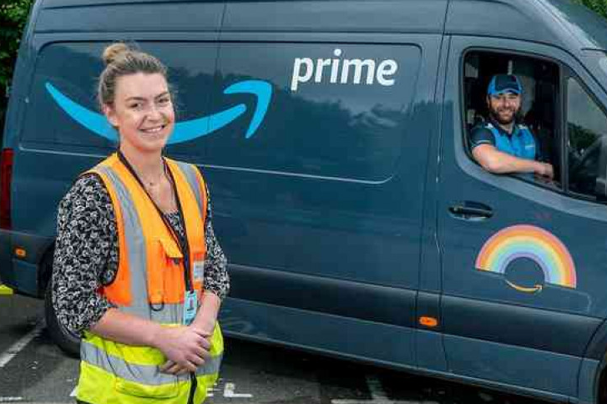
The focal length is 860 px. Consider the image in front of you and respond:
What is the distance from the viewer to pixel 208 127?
5.61 metres

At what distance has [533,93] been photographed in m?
4.88

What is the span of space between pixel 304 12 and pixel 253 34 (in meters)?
0.39

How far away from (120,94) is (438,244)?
9.12ft

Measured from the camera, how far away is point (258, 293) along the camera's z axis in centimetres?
541

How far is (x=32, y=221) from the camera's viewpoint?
6.37 metres

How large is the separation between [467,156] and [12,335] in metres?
4.36

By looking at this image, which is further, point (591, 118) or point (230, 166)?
point (230, 166)

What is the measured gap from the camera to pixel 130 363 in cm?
227

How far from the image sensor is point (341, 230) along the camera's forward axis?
5075 mm

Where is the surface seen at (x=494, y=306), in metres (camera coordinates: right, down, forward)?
(1.04, 0.57, 4.62)

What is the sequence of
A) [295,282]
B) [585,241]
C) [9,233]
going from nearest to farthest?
[585,241]
[295,282]
[9,233]

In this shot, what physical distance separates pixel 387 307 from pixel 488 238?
738 millimetres

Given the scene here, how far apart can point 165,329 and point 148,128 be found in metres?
0.54

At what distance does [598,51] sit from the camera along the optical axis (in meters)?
4.57

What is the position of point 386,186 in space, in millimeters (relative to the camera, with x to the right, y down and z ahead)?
(477, -89, 4927)

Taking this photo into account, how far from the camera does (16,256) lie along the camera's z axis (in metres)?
6.47

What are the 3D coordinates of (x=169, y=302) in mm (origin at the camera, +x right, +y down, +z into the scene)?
(-358, 268, 2309)

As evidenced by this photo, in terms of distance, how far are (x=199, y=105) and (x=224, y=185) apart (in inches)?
22.9

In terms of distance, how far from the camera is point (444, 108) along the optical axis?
479cm

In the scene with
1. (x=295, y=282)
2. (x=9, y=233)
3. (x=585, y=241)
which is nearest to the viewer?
(x=585, y=241)

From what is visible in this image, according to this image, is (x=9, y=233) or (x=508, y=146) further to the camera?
(x=9, y=233)
